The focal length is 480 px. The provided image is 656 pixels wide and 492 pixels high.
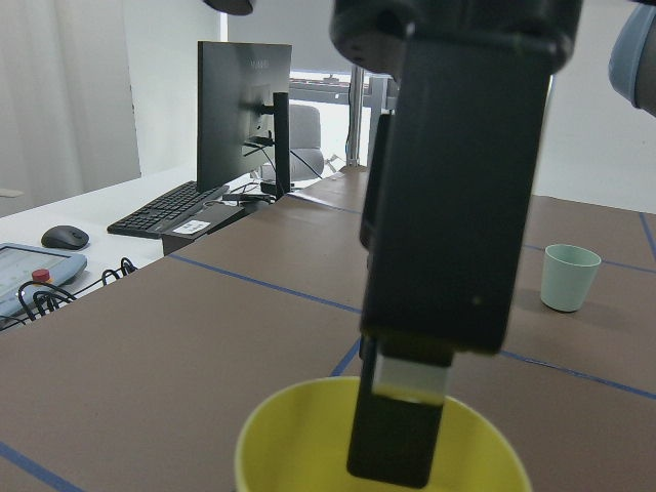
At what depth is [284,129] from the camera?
1157 millimetres

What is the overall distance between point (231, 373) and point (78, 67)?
5.933 ft

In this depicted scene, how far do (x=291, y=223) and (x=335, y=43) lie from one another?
84.9 cm

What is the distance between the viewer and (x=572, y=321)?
69.7 cm

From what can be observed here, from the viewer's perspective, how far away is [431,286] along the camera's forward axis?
0.125 meters

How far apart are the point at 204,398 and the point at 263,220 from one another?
0.546 m

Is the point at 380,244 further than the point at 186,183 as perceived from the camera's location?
No

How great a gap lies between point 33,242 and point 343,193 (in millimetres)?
710

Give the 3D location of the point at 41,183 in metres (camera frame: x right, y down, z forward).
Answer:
(-1.282, -0.286, 2.125)

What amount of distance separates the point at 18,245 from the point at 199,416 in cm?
70.0

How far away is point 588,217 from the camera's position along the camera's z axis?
3.700 feet

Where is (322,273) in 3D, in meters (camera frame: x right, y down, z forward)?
(-0.010, 0.043, 0.804)

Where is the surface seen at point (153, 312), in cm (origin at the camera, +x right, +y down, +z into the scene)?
(-24.6, 9.0, 66.9)

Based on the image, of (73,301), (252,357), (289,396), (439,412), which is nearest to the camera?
(439,412)

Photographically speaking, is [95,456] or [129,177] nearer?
[95,456]

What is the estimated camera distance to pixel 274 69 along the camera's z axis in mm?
1204

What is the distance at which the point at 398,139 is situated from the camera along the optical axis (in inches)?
4.50

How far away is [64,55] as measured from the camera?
73.81 inches

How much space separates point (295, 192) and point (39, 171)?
59.51 inches

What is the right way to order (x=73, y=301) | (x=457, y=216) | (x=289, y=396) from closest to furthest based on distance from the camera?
1. (x=457, y=216)
2. (x=289, y=396)
3. (x=73, y=301)

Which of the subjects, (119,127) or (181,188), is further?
(119,127)

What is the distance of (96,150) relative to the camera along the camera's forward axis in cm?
200.3

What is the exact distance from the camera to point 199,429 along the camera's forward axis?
475mm
